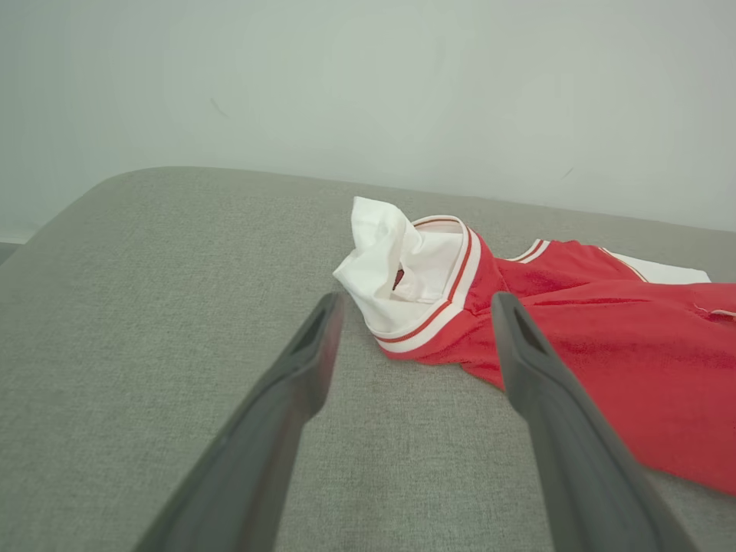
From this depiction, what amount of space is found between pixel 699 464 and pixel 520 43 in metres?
0.529

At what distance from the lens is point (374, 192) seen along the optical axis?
446 millimetres

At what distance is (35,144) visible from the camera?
61.1 centimetres

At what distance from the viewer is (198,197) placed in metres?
0.403

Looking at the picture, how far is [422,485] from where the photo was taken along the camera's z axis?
20.4 cm

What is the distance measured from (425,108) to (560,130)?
22.4 centimetres

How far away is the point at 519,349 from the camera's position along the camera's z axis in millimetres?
79

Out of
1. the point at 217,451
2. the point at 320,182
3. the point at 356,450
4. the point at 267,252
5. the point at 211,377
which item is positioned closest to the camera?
the point at 217,451

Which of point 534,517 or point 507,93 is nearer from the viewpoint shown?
point 534,517

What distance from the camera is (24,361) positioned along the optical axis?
248 millimetres

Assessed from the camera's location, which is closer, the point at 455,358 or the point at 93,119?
the point at 455,358

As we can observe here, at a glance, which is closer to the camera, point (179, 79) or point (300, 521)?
point (300, 521)

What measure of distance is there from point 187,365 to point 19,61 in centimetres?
58.9

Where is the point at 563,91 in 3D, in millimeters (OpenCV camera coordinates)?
(296, -281, 527)

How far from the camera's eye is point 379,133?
1.906ft

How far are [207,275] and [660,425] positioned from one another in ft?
1.093

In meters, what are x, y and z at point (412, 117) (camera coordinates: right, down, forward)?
(0.068, -0.243, 0.563)

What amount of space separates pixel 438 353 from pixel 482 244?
8.6 centimetres

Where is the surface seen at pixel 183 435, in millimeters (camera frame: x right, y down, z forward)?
(-101, 88, 217)

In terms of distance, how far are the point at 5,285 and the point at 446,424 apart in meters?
0.341

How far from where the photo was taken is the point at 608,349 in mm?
240

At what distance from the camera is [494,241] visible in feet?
1.221

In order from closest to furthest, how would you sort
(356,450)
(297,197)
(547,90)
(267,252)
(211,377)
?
(356,450), (211,377), (267,252), (297,197), (547,90)
